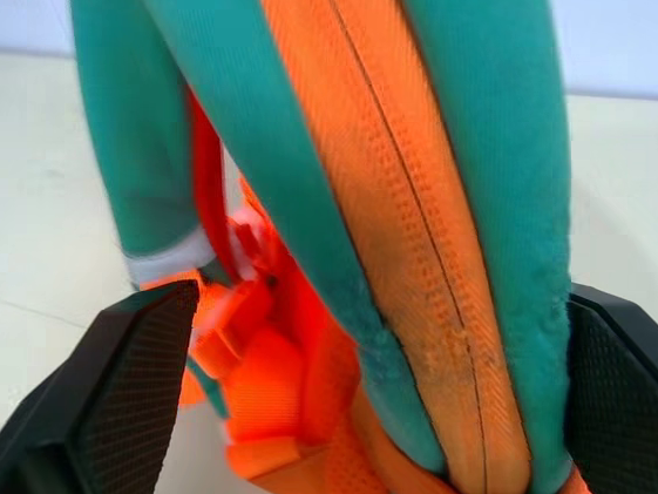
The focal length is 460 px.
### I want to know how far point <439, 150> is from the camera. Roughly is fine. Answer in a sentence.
It's about 6 cm away.

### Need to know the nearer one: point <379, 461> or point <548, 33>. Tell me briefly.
Point <548, 33>, I think.

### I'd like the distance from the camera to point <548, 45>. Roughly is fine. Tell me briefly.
Maybe 6 cm.

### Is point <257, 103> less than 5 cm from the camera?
No.

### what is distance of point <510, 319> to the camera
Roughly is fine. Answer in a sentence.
The camera is 7 cm from point <510, 319>.

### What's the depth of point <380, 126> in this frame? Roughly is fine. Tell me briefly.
About 6 cm from the camera.

